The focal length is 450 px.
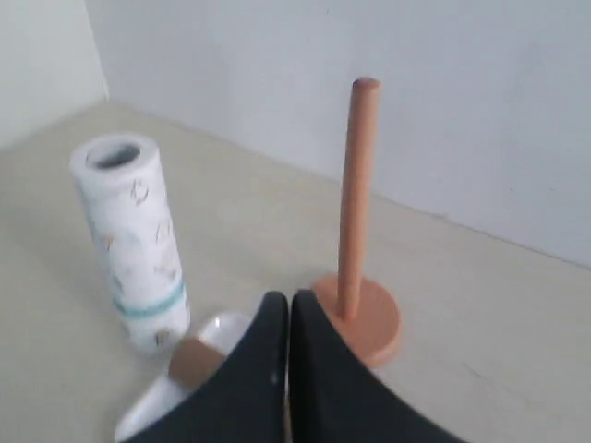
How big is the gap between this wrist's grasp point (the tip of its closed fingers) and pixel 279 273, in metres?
0.532

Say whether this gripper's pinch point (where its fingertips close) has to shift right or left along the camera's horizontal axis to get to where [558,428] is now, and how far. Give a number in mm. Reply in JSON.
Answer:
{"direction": "right", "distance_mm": 265}

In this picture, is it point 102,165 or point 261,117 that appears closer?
point 102,165

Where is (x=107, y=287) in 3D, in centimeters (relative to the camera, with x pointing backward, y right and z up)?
(-63.1, -25.7, -11.6)

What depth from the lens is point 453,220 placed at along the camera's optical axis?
71.4 cm

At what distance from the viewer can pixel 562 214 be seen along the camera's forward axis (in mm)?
608

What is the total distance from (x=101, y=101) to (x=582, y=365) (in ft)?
3.439

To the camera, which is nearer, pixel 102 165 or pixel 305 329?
pixel 305 329

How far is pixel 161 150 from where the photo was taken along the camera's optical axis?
910 mm

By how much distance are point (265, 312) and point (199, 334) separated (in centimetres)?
48.6

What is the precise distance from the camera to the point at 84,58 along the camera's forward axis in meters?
0.995

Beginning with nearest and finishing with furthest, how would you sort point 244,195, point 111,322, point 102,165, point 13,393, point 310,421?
point 310,421 < point 102,165 < point 13,393 < point 111,322 < point 244,195

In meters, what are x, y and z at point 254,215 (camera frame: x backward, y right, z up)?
(-0.752, -0.066, -0.021)

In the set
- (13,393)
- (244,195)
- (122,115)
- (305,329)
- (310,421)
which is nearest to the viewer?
(310,421)

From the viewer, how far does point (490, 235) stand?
2.267 ft

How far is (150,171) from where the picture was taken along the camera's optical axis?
0.435m

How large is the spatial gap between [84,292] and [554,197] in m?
0.641

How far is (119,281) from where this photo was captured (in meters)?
0.483

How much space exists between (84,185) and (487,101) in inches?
18.90

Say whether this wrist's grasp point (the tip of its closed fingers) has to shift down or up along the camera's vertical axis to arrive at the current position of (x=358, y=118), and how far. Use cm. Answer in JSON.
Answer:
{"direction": "up", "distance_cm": 10.1}

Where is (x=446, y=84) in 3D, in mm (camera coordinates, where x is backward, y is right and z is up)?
(-601, 200, 156)

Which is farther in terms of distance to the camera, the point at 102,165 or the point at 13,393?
the point at 13,393

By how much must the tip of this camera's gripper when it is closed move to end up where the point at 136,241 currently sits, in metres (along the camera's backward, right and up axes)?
(-0.338, -0.158, -0.007)

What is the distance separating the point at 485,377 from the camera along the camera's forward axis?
510mm

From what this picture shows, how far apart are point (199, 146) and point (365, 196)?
0.573 m

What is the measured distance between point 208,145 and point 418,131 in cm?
44.4

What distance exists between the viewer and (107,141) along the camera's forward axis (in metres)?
0.454
